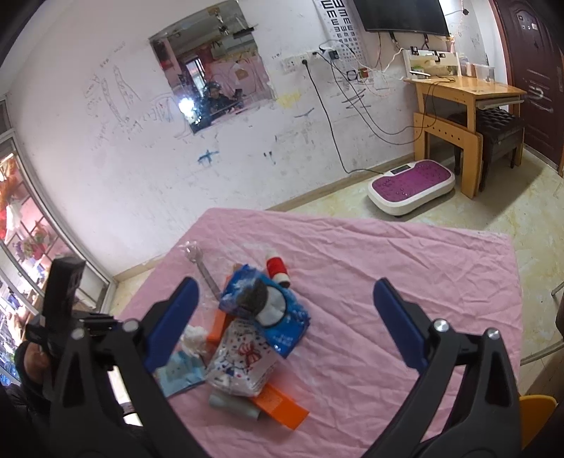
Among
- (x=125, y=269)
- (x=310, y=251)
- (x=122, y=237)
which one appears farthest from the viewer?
(x=125, y=269)

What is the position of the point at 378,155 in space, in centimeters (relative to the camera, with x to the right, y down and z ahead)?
(72.1, -52.4, 153.5)

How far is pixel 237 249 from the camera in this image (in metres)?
0.344

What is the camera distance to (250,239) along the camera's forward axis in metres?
0.351

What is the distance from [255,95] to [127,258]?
178.5 centimetres

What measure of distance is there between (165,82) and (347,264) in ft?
4.636

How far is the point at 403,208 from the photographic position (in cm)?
117.2

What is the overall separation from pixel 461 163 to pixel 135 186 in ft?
8.214

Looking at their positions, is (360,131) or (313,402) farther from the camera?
(360,131)

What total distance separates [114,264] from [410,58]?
3.144 meters

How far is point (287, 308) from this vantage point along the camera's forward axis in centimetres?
16.2

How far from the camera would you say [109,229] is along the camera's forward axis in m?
1.422

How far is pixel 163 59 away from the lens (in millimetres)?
875

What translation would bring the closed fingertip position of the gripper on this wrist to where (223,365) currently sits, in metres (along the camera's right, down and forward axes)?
(-0.057, 0.092, 0.029)

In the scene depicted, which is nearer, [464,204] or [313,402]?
[313,402]

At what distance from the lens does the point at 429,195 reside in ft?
3.797

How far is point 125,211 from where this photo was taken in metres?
1.384

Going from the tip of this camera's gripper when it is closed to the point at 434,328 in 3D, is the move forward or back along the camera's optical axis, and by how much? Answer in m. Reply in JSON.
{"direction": "back", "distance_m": 0.068}

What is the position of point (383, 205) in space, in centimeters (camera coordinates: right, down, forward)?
(59.5, -10.2, 123.2)

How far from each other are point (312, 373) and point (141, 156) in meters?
1.562

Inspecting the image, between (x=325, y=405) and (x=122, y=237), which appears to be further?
(x=122, y=237)

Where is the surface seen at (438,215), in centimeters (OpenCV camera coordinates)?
(96.2, -4.1, 112.6)

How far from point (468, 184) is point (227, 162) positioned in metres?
1.678

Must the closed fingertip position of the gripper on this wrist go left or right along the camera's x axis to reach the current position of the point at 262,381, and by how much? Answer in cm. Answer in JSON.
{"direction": "left", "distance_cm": 2.1}

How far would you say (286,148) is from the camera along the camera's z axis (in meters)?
1.405

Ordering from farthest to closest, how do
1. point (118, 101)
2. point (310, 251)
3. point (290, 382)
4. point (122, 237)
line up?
point (122, 237)
point (118, 101)
point (310, 251)
point (290, 382)

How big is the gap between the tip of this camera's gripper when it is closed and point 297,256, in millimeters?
163
